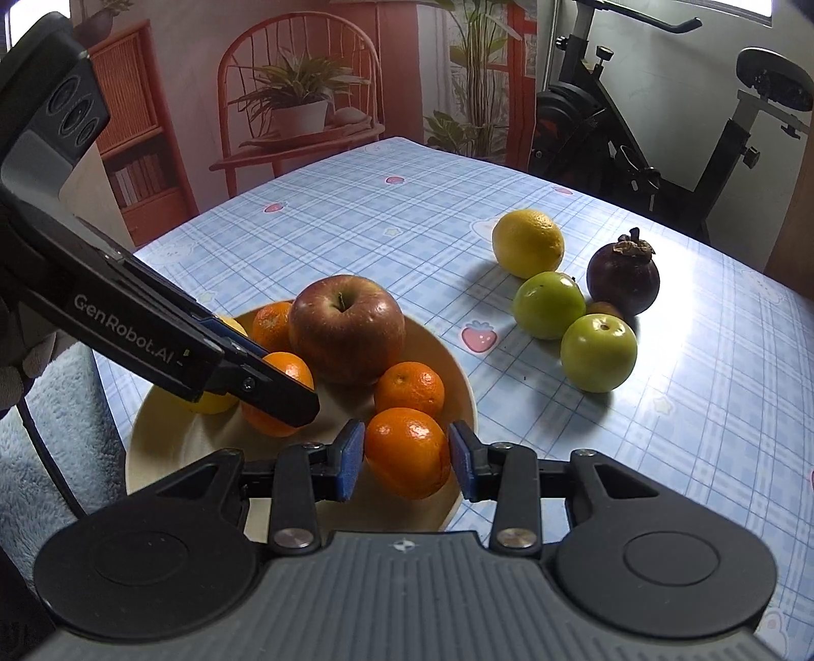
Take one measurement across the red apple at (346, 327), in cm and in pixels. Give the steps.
Physical size ≈ 6.2 cm
Edge pixels: (306, 287), (387, 369)
Apparent size = √((387 - 306)² + (369 - 287)²) = 115 px
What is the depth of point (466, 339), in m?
0.253
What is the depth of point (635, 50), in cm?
82.6
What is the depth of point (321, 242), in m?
0.361
